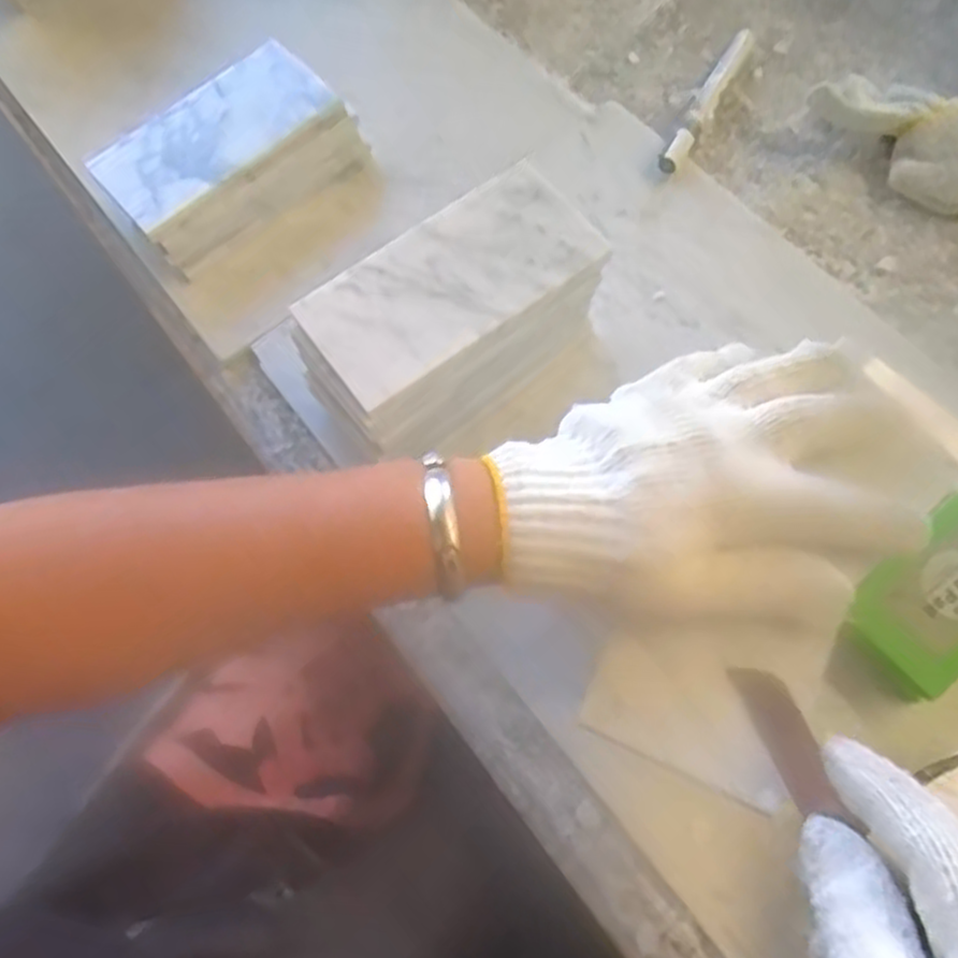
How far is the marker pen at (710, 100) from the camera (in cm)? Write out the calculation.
Edges: (747, 28), (663, 172)
Actual size parallel to the image plane ≈ 11.2 cm
Apparent size = √((747 - 663)² + (172 - 28)²) = 167 px
Focal length ≈ 820 px
Distance from the camera = focal length × actual size / apparent size = 820 × 11.2 / 167 = 55.0 cm
